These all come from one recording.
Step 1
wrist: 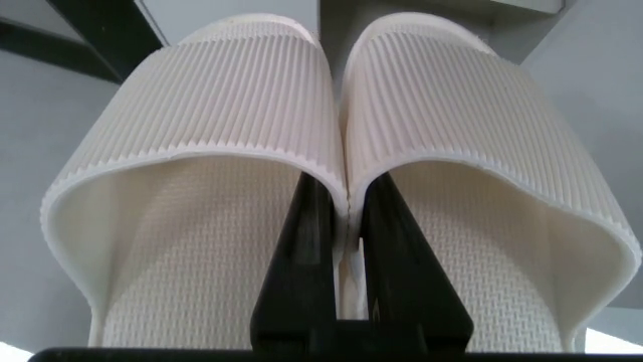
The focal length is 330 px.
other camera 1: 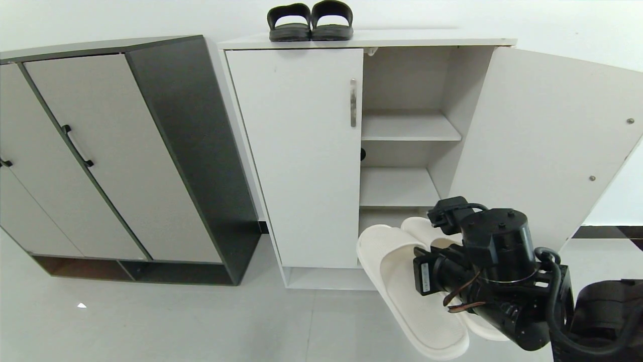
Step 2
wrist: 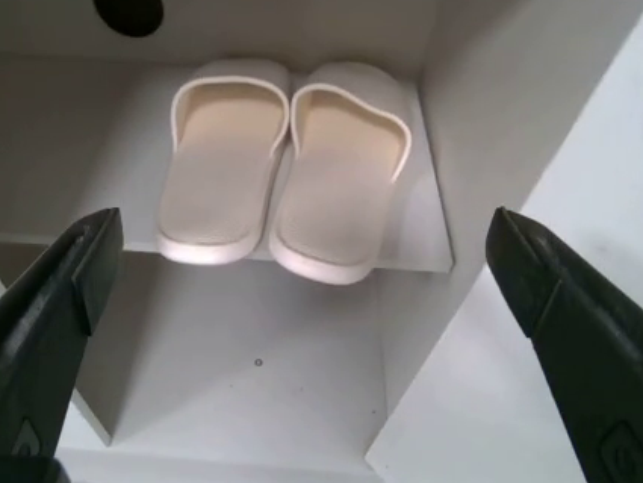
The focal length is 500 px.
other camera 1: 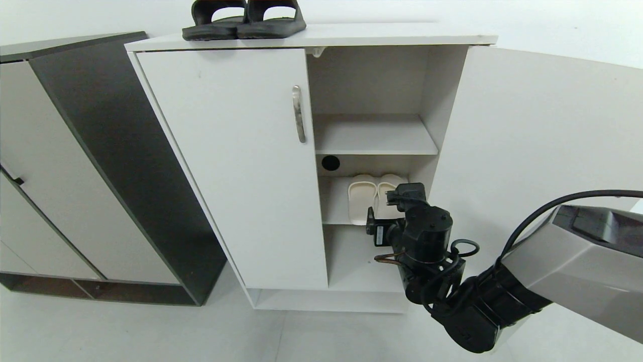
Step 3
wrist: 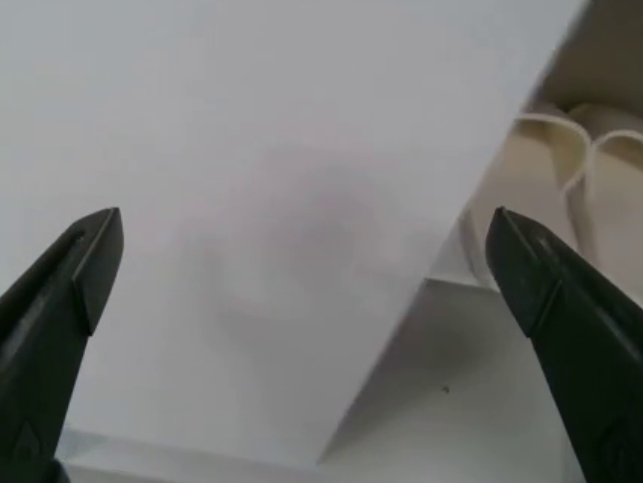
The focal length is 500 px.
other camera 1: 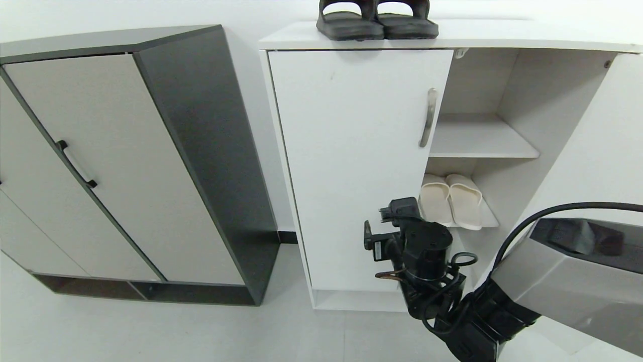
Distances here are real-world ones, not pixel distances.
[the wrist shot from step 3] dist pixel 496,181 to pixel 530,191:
2 centimeters
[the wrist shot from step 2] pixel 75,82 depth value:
38 centimeters
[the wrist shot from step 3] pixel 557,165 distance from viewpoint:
36 centimeters
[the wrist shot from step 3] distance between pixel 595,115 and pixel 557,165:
6 centimeters
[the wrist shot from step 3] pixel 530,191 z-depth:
35 centimeters
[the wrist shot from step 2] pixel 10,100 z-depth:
37 centimeters
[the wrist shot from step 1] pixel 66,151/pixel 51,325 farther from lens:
pixel 66,151
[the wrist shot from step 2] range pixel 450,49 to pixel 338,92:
8 centimeters
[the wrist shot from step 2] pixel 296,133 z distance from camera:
33 centimeters
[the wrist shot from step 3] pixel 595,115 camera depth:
38 centimeters
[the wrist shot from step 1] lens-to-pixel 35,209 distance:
68 centimeters
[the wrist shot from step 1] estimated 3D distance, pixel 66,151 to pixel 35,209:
14 centimeters
